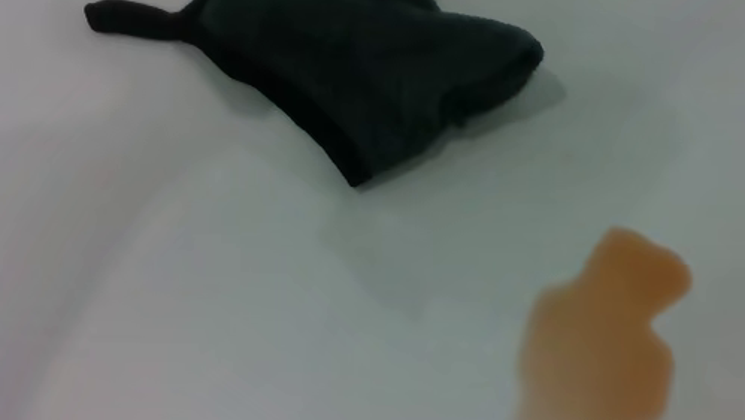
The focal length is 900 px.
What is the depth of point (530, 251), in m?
0.304
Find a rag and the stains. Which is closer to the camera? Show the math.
Rag: at (351, 50), depth ≈ 32.1 cm
Stains: at (600, 338), depth ≈ 28.7 cm
Compare the depths: 28.7 < 32.1
Answer: stains
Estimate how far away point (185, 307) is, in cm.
30.7
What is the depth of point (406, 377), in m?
0.288
